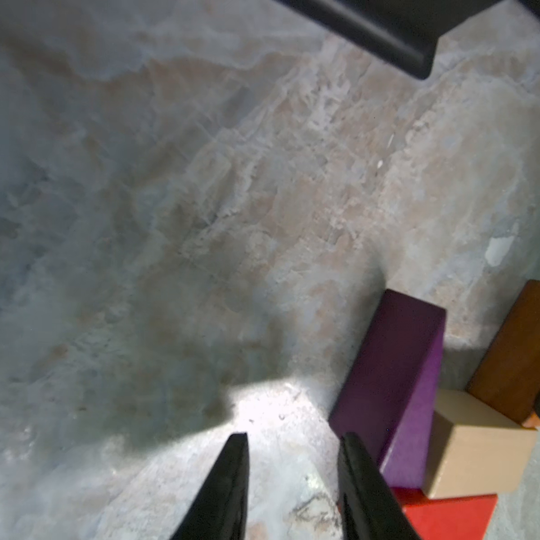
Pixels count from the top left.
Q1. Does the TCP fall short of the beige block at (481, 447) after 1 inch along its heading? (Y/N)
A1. N

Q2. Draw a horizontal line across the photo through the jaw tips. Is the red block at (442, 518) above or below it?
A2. below

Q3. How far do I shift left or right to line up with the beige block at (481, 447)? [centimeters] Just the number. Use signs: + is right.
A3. +7.4

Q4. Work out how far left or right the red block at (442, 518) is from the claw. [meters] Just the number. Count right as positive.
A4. +0.059

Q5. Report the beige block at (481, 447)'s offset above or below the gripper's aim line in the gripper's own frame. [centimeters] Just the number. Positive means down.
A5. +2.1

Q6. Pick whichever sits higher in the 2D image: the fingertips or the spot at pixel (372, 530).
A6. the fingertips

